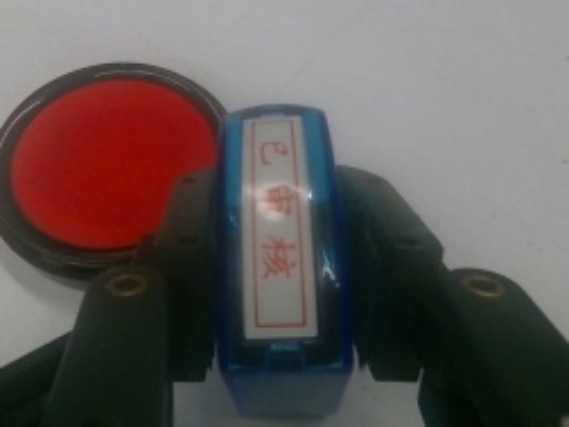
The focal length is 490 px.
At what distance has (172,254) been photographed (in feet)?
0.246

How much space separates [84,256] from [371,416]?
7.7cm

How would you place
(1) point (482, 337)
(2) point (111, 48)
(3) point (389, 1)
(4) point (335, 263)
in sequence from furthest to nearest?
1. (3) point (389, 1)
2. (2) point (111, 48)
3. (4) point (335, 263)
4. (1) point (482, 337)

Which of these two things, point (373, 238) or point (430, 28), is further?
point (430, 28)

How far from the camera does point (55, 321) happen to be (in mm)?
119

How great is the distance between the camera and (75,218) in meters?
0.119

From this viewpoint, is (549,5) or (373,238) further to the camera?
(549,5)

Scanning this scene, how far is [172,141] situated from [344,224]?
6.4 centimetres

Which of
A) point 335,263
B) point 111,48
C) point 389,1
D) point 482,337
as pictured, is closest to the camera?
point 482,337

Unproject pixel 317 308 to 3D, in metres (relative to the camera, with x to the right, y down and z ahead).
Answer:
(0.005, 0.015, 0.082)

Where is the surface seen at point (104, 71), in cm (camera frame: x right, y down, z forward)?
(-5.4, -4.3, 14.1)

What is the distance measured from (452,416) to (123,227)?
3.32 inches

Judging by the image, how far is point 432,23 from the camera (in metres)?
0.183

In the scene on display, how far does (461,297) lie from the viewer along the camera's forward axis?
70 mm

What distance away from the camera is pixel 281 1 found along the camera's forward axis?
181mm

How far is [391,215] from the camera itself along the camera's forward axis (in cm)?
8.6

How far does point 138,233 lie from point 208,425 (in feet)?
0.157

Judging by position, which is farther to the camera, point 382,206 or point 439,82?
point 439,82

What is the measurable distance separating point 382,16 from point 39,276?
5.76 inches

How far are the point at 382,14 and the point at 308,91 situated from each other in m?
0.048

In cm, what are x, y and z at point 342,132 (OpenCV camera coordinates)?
(1.8, -2.6, 15.6)

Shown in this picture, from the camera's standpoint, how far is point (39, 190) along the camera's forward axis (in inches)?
4.77

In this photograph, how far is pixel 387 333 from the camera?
0.264ft
